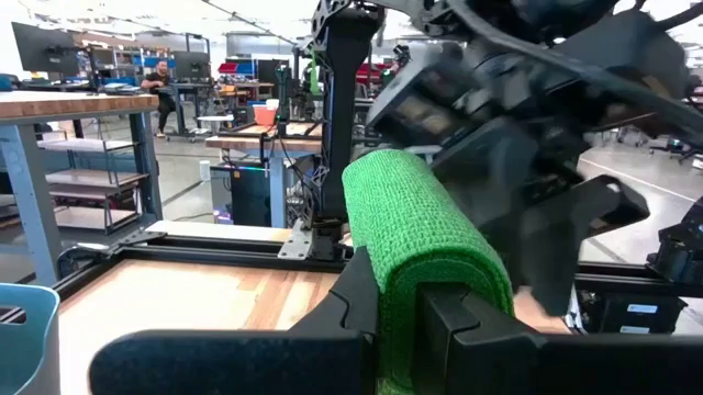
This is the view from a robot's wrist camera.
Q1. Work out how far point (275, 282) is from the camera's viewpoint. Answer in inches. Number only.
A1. 23.0

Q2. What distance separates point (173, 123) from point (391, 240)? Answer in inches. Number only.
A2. 223.8

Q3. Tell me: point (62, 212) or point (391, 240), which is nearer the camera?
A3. point (391, 240)

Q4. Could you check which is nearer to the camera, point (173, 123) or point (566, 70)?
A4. point (566, 70)

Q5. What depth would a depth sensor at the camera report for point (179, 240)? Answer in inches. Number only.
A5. 26.8

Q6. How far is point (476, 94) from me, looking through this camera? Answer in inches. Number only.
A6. 7.1

